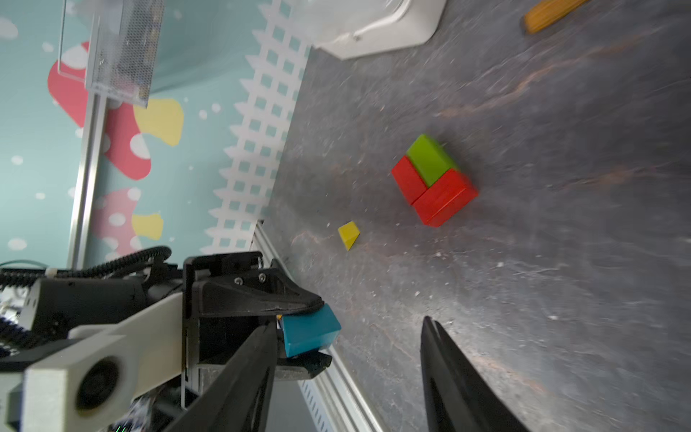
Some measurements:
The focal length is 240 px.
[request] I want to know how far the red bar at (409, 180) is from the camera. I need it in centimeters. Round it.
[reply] 30 centimeters
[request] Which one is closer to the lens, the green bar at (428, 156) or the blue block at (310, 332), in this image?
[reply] the blue block
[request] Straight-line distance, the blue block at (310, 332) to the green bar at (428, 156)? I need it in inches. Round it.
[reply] 9 inches
